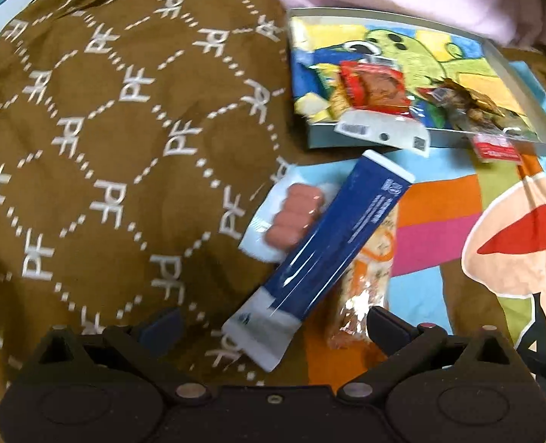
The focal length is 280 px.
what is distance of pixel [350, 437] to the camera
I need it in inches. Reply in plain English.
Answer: Roughly 1.6 in.
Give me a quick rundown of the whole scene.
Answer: A few packets lie in a loose pile on a patterned cloth, part brown with white marks and part brightly coloured. An open bin with more packets in it sits at the top right. Dark gripper fingers show along the bottom edge.
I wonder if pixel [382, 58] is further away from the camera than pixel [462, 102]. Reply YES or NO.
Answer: YES
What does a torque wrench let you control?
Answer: How tightly a fastener is turned
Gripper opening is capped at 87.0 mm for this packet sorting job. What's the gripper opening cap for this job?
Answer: The gripper opening is capped at 87.0 mm.
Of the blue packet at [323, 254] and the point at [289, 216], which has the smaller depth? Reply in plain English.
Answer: The blue packet is closer to the camera.
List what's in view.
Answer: A blue and white packet, a clear pack with brownish-pink round items, a tan packet, a bin holding several packets, a patterned cloth and dark gripper fingers.
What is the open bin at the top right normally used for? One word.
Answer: Storage
